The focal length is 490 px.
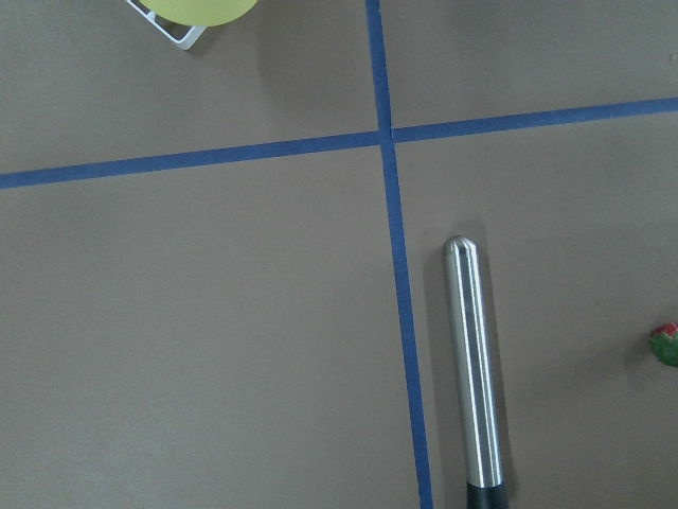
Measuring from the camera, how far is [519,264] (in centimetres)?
34.8

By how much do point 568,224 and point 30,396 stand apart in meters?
0.40

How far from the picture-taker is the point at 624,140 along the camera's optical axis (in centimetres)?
34.3

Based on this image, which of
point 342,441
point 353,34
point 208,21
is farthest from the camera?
point 342,441

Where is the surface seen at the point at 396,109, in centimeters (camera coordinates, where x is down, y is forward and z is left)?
(-10.1, 33.6, -3.9)

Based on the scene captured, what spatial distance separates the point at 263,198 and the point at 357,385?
0.481 ft

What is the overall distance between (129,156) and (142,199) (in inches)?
1.19

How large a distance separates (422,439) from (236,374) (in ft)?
0.46

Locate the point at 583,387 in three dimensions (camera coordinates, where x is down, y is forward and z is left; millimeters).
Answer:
(94, 356, -176)

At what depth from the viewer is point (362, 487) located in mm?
356

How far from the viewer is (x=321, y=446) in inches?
13.88

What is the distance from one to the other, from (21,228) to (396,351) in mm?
271

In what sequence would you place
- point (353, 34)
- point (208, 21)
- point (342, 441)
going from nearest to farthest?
point (208, 21)
point (353, 34)
point (342, 441)

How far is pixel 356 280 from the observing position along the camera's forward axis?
0.34 m

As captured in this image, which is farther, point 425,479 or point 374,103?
point 425,479

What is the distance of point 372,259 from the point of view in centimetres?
34.4

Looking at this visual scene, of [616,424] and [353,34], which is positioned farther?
[616,424]

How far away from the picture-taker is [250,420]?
34.9 centimetres

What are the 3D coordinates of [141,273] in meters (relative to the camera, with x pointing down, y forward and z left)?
(0.011, 0.338, 0.136)

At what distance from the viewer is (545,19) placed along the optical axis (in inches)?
13.18

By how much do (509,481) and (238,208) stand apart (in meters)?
0.28

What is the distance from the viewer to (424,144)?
1.111 ft
